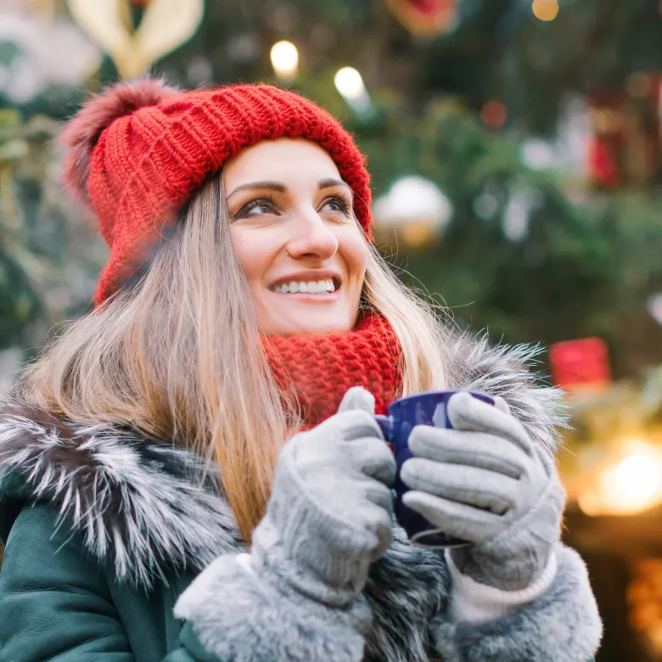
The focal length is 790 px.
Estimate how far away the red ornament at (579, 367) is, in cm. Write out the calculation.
Opposite edges: (549, 363), (609, 363)
True size: about 27.1 cm
Size in the image = 609 - 549 = 60 px
Distance from the camera = focal length * true size / size in the image = 790 * 27.1 / 60 = 356.8 cm
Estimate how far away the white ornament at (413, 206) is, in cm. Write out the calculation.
Opposite edges: (373, 204), (453, 211)
True size: about 31.4 cm
Size in the image = sqrt((453 - 373)^2 + (211 - 204)^2) = 80 px
Distance from the camera = focal length * true size / size in the image = 790 * 31.4 / 80 = 310.1 cm
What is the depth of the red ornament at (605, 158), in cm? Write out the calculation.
Opposite edges: (596, 134), (607, 187)
True size: about 33.8 cm
Size in the image = sqrt((607 - 596)^2 + (187 - 134)^2) = 54 px
Distance from the camera = focal length * true size / size in the image = 790 * 33.8 / 54 = 494.5 cm
